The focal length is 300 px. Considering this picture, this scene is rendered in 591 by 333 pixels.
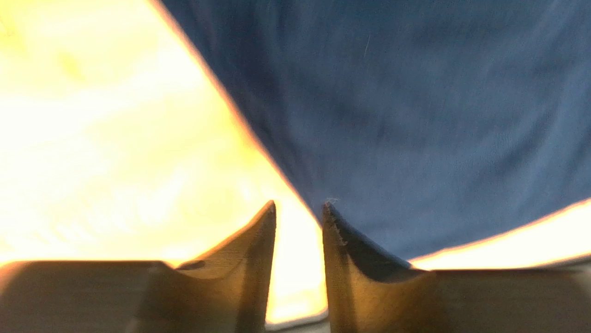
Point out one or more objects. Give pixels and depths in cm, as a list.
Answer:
- blue shirt (430, 110): 15.9 cm
- bright table (104, 138): 14.8 cm

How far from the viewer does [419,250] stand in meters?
0.24

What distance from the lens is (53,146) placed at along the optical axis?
14.8 cm

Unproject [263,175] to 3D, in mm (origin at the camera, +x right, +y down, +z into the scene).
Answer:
(-21, 3, 175)

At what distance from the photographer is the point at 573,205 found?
228 mm

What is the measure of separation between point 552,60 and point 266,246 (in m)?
0.17

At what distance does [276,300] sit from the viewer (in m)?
0.27

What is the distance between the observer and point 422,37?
0.440ft

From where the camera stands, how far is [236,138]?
157 mm

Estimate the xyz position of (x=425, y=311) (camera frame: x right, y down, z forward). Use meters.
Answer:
(0.014, 0.016, 0.034)

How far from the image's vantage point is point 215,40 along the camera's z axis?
0.411 feet

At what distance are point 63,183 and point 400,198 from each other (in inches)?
7.88

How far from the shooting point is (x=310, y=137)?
0.16m

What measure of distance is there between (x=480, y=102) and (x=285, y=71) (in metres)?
0.11

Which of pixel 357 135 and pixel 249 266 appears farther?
pixel 357 135

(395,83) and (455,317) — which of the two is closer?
(455,317)

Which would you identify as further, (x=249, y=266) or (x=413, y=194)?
(x=413, y=194)

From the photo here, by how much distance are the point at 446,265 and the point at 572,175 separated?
0.11m
